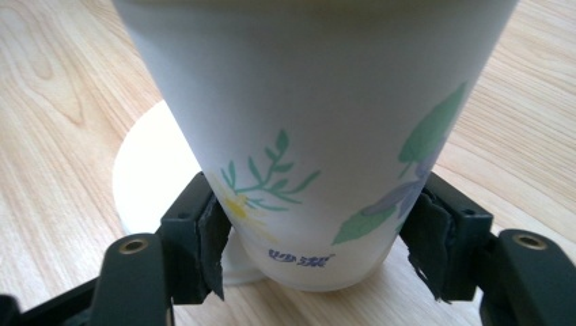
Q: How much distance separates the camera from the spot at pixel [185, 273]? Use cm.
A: Around 6.9 centimeters.
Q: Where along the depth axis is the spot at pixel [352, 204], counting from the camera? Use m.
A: Around 0.055 meters.
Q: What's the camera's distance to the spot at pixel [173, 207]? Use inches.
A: Around 2.9 inches.
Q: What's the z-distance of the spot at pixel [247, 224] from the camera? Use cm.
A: Around 6.7 centimeters.
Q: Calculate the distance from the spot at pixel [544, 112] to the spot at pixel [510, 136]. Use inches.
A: Around 1.2 inches.
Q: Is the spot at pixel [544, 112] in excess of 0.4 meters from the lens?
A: No.
